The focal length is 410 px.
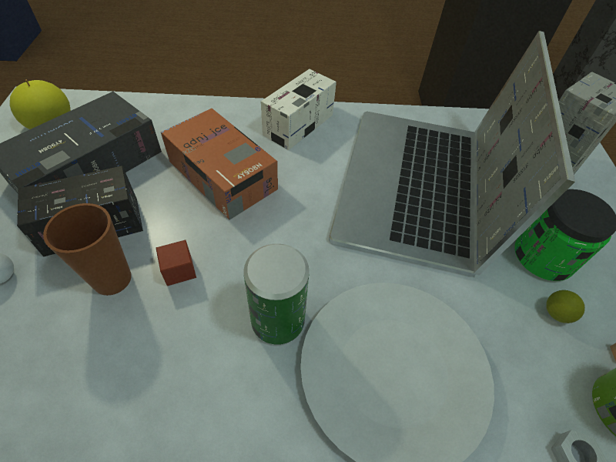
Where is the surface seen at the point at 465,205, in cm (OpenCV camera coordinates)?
(23.9, -3.9, 61.7)

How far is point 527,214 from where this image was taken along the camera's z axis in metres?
0.453

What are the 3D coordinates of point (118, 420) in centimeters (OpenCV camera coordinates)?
(-19.9, 19.9, 42.7)

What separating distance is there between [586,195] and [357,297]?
0.318 meters

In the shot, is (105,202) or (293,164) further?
(293,164)

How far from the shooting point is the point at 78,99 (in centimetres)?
74.8

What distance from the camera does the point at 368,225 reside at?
1.921 ft

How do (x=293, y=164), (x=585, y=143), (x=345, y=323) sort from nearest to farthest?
(x=345, y=323) < (x=585, y=143) < (x=293, y=164)

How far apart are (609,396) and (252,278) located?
1.308 feet

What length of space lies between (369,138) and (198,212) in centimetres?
31.7

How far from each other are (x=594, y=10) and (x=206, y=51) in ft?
5.957

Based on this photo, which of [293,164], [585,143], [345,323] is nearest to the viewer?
[345,323]

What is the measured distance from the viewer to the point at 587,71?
5.618 feet

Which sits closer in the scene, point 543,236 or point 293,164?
point 543,236

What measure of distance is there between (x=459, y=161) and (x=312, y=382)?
441 millimetres

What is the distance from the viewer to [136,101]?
753mm

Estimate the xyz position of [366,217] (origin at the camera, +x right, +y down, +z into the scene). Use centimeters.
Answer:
(8.6, -2.0, 59.4)

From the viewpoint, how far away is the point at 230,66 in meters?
2.143

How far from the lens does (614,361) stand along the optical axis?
49.1 centimetres

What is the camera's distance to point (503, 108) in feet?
2.028

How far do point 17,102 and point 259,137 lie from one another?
0.378 meters

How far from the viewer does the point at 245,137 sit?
2.013 feet
